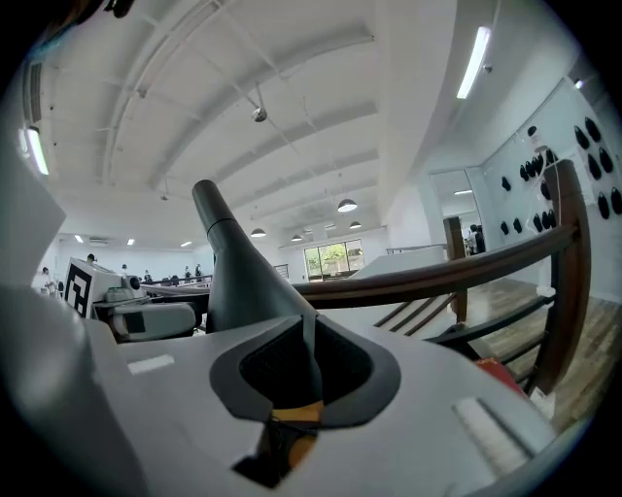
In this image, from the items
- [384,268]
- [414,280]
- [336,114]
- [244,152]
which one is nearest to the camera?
[414,280]

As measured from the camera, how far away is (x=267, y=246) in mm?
7045

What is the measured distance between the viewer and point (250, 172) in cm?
375.9

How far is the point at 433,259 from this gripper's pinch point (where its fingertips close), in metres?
2.046

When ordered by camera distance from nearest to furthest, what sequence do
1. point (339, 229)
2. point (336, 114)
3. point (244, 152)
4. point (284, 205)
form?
point (336, 114)
point (244, 152)
point (284, 205)
point (339, 229)

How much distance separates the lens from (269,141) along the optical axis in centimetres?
284.1

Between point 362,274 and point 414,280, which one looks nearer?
point 414,280

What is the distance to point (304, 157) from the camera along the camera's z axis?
3582 millimetres

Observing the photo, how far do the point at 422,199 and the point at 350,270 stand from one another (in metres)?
4.867

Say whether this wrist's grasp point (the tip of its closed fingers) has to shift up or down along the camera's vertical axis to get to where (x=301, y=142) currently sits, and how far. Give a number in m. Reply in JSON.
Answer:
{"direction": "up", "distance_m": 2.447}

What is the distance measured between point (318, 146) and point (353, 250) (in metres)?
4.863

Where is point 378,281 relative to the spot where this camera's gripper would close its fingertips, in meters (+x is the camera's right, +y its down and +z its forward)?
(0.197, 0.045, 0.259)

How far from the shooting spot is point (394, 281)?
345 mm

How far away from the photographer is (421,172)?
2.016 m

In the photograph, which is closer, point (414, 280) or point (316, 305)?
point (414, 280)

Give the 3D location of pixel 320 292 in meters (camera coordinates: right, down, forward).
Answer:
(0.037, 0.142, 0.419)

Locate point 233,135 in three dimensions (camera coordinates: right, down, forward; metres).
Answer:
(-1.523, -2.253, 2.415)

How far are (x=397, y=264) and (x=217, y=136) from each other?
3886mm

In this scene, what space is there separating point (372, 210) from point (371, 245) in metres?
1.714

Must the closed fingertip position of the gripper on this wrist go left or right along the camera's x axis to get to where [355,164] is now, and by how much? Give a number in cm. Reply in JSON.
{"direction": "right", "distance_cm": 138.5}

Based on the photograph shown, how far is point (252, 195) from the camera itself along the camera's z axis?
198.44 inches

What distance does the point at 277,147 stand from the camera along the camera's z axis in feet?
9.942

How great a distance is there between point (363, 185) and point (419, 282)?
18.143ft

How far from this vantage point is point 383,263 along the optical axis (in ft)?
5.634

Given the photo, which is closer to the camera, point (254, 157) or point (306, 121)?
point (306, 121)

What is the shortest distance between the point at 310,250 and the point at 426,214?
535.7 centimetres

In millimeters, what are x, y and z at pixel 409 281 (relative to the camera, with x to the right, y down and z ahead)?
(262, 97, 327)
